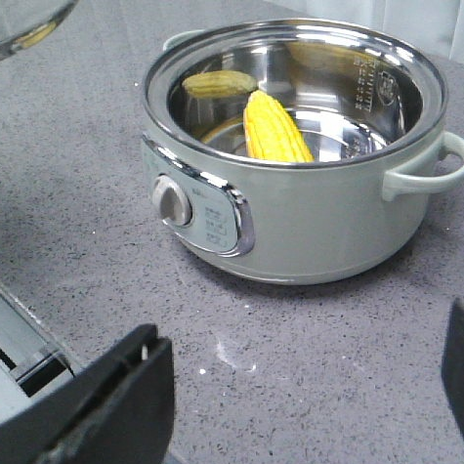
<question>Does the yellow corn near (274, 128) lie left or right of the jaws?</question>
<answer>Left.</answer>
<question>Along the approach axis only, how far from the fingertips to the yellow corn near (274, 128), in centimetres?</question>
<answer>31 cm.</answer>
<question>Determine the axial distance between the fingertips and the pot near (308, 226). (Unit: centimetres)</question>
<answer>21 cm.</answer>
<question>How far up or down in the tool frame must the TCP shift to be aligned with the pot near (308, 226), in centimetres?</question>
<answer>Down: 5 cm.</answer>
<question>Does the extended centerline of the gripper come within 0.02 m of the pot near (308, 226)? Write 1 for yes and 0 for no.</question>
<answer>0</answer>
